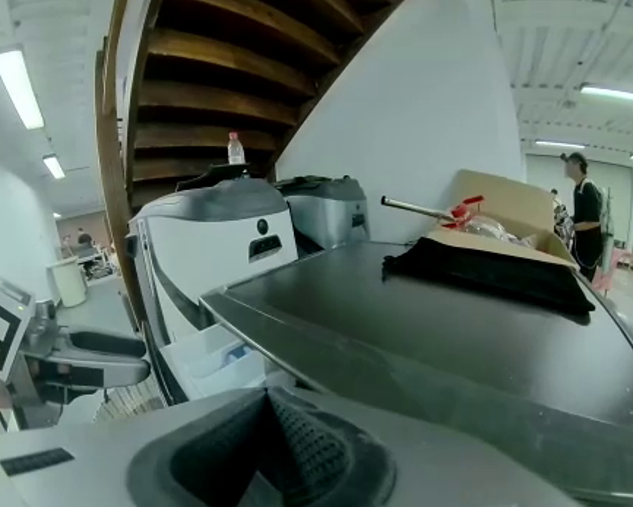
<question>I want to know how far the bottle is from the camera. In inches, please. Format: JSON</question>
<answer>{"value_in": 31.9}</answer>
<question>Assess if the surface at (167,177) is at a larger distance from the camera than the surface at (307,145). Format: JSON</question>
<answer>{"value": false}</answer>
